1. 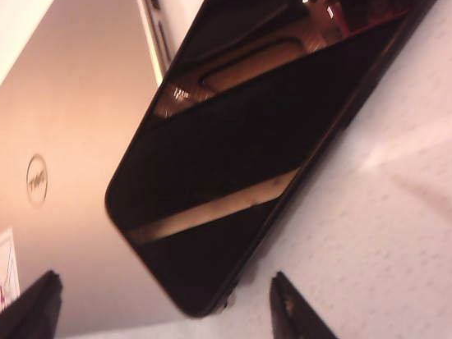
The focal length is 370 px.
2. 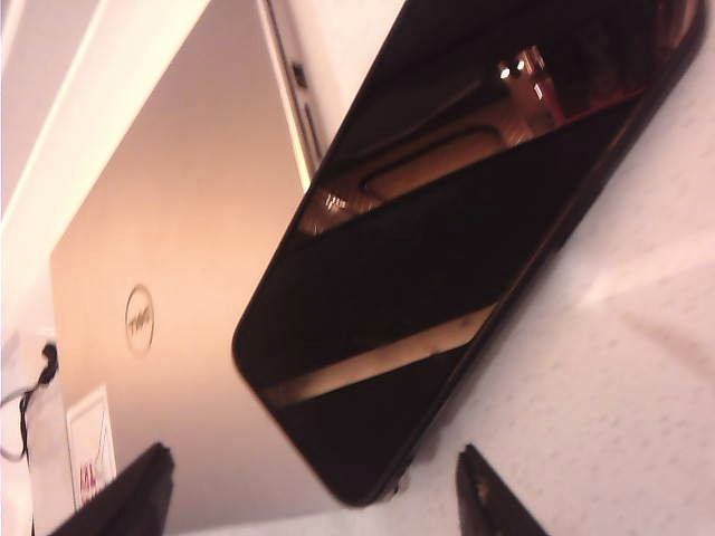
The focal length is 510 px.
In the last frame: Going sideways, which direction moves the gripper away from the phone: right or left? left
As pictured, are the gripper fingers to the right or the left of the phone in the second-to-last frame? left
